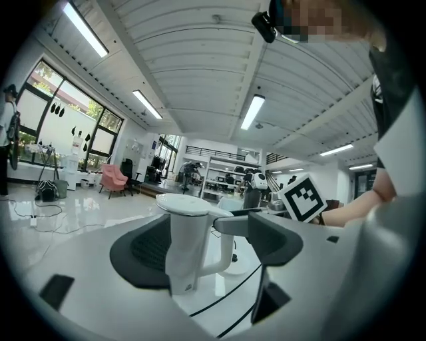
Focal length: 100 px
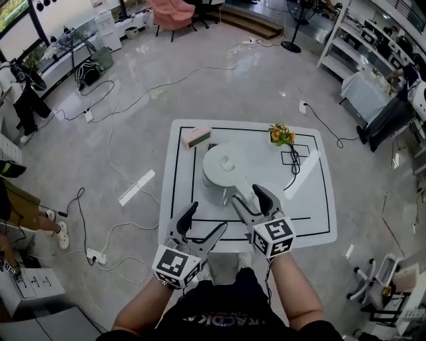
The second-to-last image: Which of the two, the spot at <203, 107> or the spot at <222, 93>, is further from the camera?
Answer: The spot at <203, 107>
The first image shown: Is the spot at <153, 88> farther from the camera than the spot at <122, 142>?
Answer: No
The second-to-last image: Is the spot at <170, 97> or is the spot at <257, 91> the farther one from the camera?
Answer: The spot at <170, 97>
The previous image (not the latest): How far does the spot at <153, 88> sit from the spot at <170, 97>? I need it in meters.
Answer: 0.55 meters
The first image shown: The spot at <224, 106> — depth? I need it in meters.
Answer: 2.24 meters
